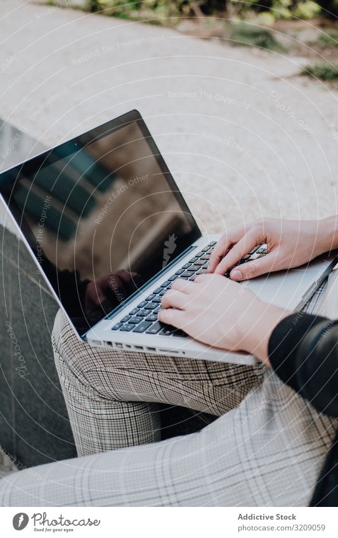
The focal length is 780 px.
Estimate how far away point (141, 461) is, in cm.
94.9
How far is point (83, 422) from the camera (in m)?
1.111
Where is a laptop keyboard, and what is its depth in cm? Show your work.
Position in the image: (155, 299)
Endpoints: (111, 329), (264, 244)
Size in the image = √((264 - 111)² + (329 - 244)²) = 175 px
Real size ≈ 24.0 cm
Distance from the camera = focal length · real size / size in the image = 780 · 24.0 / 175 = 107.0 cm
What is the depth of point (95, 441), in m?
1.115
